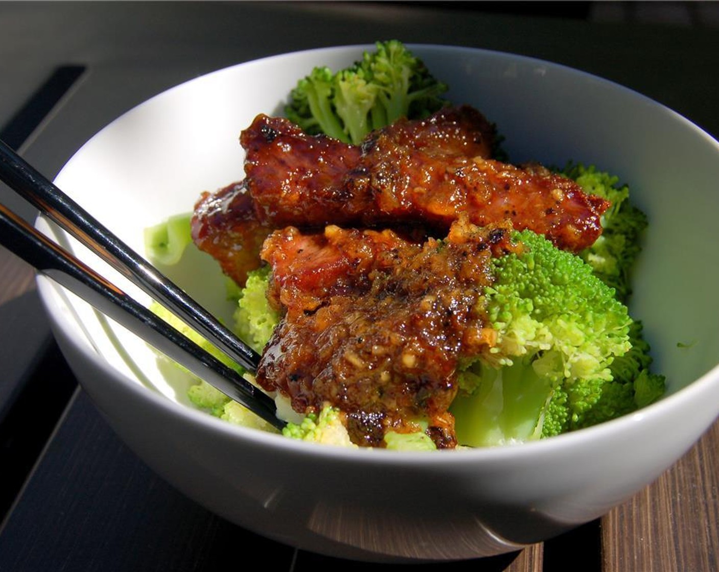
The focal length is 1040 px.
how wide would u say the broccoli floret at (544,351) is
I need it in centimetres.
Approximately 4.2 centimetres.
